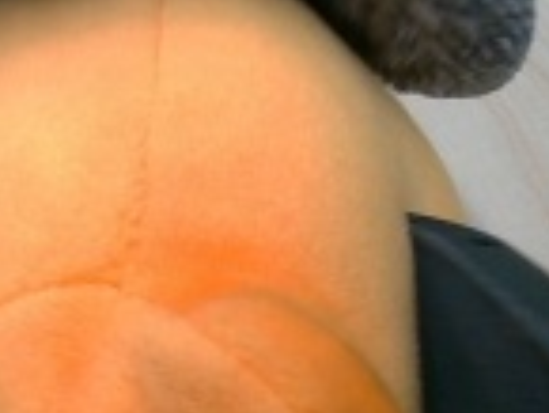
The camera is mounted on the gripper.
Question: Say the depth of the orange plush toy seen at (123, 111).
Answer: 8.1 centimetres

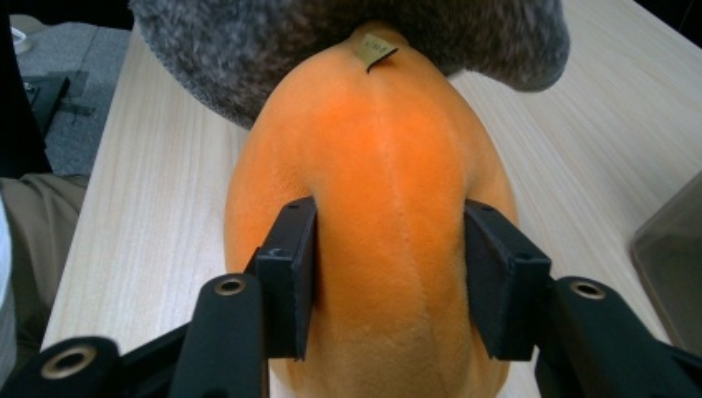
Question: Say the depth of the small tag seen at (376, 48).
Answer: 10.1 centimetres

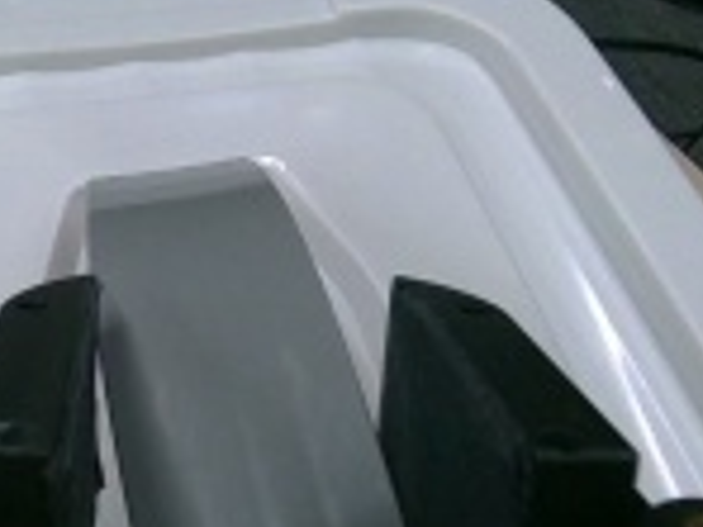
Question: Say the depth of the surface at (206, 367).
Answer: 10.0 centimetres

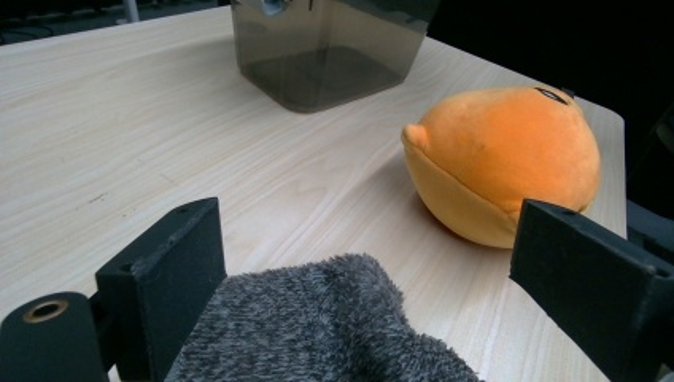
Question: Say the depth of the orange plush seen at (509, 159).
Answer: 21.0 centimetres

